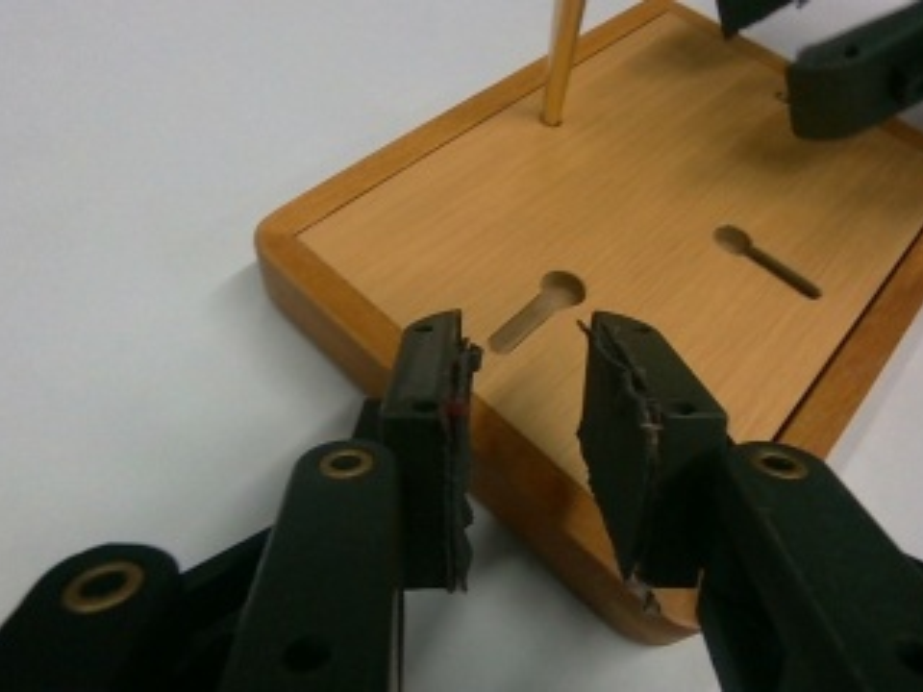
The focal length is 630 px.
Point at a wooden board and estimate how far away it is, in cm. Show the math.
Pixel: (500, 200)
Edge pixels: (433, 122), (840, 429)
Size in the image = √((840 − 433)² + (429 − 122)²) = 510 px
Real size ≈ 11.8 cm
Distance = focal length × real size / size in the image = 630 × 11.8 / 510 = 14.6 cm
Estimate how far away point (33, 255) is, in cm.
15.3
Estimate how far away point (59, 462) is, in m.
0.126
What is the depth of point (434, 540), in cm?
7.8
